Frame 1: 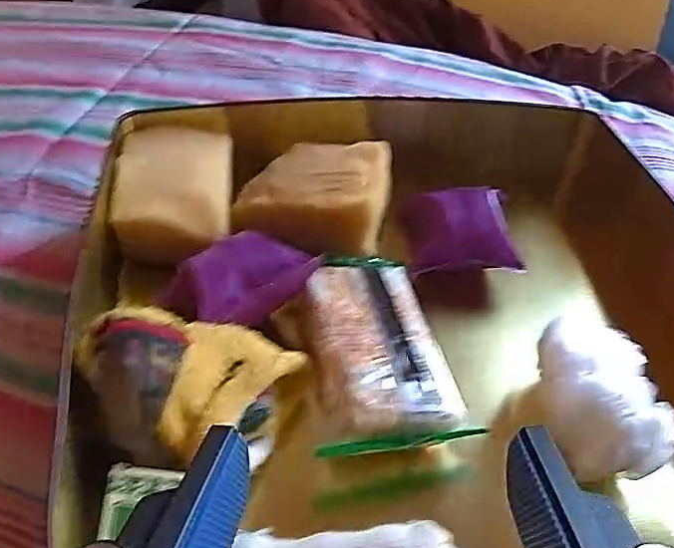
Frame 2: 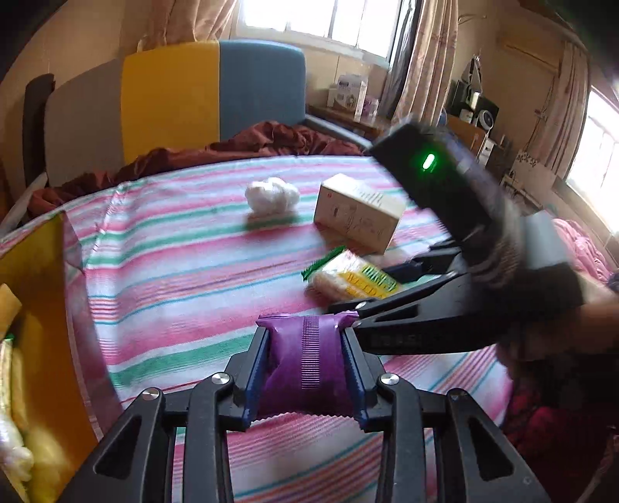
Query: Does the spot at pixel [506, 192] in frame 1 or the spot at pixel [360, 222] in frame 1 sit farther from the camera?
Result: the spot at pixel [506, 192] in frame 1
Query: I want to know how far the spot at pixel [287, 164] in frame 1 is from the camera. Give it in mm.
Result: 295 millimeters
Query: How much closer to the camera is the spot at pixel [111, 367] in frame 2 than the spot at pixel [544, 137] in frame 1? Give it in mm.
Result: 222 millimeters
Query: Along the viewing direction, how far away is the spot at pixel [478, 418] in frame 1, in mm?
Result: 240 millimeters
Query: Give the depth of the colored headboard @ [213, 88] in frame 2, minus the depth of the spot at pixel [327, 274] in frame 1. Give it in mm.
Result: 379 millimeters
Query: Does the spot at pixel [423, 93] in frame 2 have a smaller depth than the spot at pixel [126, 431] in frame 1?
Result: no
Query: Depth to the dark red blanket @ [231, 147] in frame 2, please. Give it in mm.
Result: 500 millimeters
